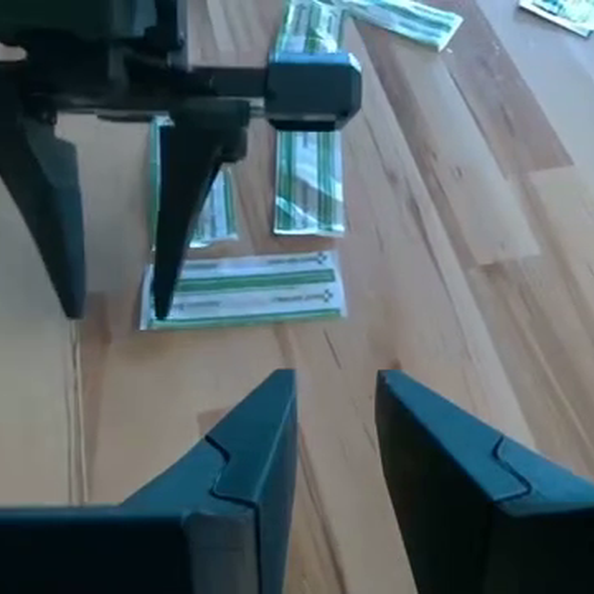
the strip packet seen at column 180, row 306 left-right relation to gripper = left
the strip packet seen at column 180, row 306 approach depth from the fingertips (millimeters) = 127
